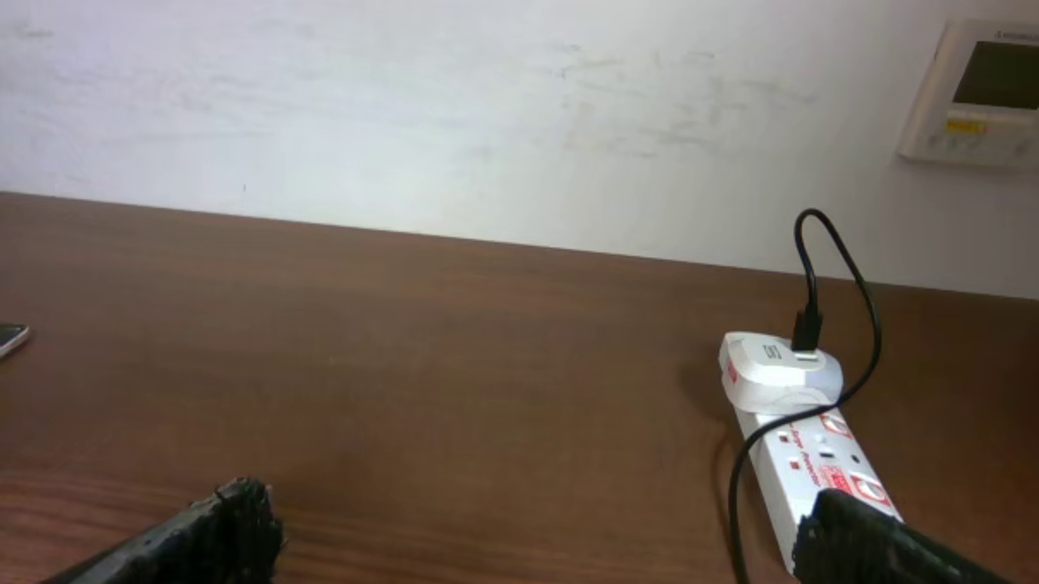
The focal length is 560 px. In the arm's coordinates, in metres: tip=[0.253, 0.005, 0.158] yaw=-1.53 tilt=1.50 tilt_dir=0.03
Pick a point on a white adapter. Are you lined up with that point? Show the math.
White adapter: at (780, 380)
Going straight down, the gripper lands: below the image
Gap right in the image ≈ 0.156 m
Gap up in the image ≈ 0.215 m
Image right, in the arm's axes = (cos(yaw), sin(yaw)) = (cos(-1.53), sin(-1.53)) = (0.041, -0.999)
Image up, in the arm's axes = (-sin(yaw), cos(yaw)) = (0.999, 0.041)
Move = gap right · image right + gap up · image up = 0.156 · (0.041, -0.999) + 0.215 · (0.999, 0.041) = (0.221, -0.147) m
Goal = tip + move = (0.253, 0.005) + (0.221, -0.147) = (0.474, -0.142) m
Length of the move = √(0.221² + (-0.147)²) = 0.265 m
Lined up (within 0.02 m)? 0.265 ≥ 0.02, so no
